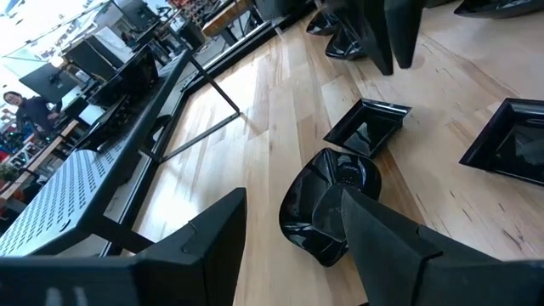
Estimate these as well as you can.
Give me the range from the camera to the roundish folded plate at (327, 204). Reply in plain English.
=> About 23.2 cm from the camera.
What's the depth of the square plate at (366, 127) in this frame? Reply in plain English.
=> Approximately 27.5 cm.
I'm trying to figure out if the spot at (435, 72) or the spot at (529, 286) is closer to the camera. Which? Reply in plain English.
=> The spot at (529, 286) is in front.
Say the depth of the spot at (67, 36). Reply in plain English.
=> The depth is 354.0 cm.
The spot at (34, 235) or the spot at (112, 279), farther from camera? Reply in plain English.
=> The spot at (34, 235) is farther.
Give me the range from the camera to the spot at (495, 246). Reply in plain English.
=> About 15.9 cm.
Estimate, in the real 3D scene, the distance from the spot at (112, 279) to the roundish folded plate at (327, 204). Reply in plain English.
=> They're about 20.9 cm apart.
